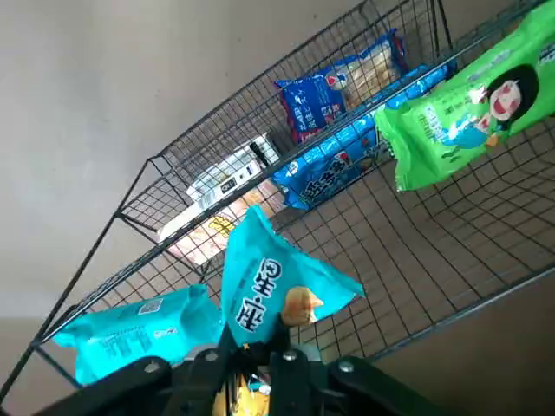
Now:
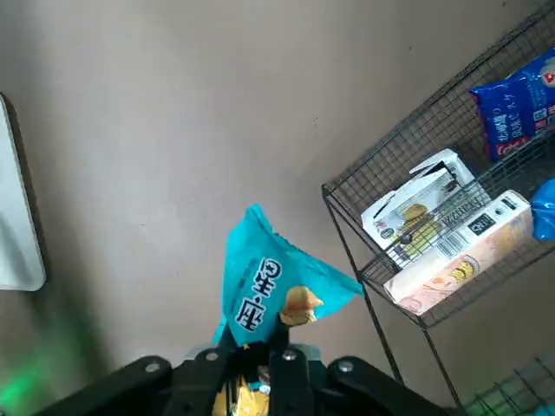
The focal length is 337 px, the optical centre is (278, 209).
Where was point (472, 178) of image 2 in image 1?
[276, 158]
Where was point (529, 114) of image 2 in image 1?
[318, 109]
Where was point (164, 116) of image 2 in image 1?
[16, 69]
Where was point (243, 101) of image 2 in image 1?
[92, 67]
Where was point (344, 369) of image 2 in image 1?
on the gripper
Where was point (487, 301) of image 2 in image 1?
hidden
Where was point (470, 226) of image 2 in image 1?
[222, 187]
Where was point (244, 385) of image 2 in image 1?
moved
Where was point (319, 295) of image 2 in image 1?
moved
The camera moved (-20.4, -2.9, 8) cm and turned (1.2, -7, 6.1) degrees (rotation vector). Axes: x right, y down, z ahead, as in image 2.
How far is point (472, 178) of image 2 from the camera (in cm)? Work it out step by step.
Match in image 1: (276, 158)
Lens distortion: small
Corrected for the turn = (276, 158) rotated by (-1.2, 7, -6.1) degrees = (312, 163)
Disparity in x = 312 − 472 = -160 px
Pixels from centre = 312 − 278 = 34 px
Depth = (focal length × move right − pixels from centre × move ahead) ÷ disparity = (337 × (-20.4) − 34 × 8) ÷ (-160) = (-6874.8 − 272) ÷ (-160) = -7146.8 ÷ (-160) = 44.7 cm
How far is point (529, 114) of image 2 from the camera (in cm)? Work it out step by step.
Match in image 1: (318, 109)
Lens distortion: small
Corrected for the turn = (318, 109) rotated by (-1.2, 7, -6.1) degrees = (349, 109)
Disparity in x = 349 − 529 = -180 px
Pixels from centre = 349 − 278 = 71 px
Depth = (focal length × move right − pixels from centre × move ahead) ÷ disparity = (337 × (-20.4) − 71 × 8) ÷ (-180) = (-6874.8 − 568) ÷ (-180) = -7442.8 ÷ (-180) = 41.3 cm
